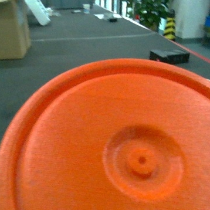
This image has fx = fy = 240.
What's the z-distance of the capacitor at (x=126, y=163) from the camera in m? Digits only.
Answer:
0.071
Tell me if the point at (x=87, y=199) is beyond 0.09 m from the camera. (yes/no)
Answer:
No
depth from camera for the point at (x=126, y=93)
Measure in m. Digits only.
Answer:
0.082
I'm trying to tell which is farther from the camera, the point at (x=47, y=74) or the point at (x=80, y=151).
Answer:
point at (x=47, y=74)
Checking: how far is the point at (x=107, y=137) from my camera right now in m? Digits only.
Answer:
0.074
Let me know whether the point at (x=98, y=182) is farther from the camera than 0.1 m. (yes/no)
Answer:
No
What distance separates the point at (x=146, y=191) from the camera in m? Digits only.
Answer:
0.067
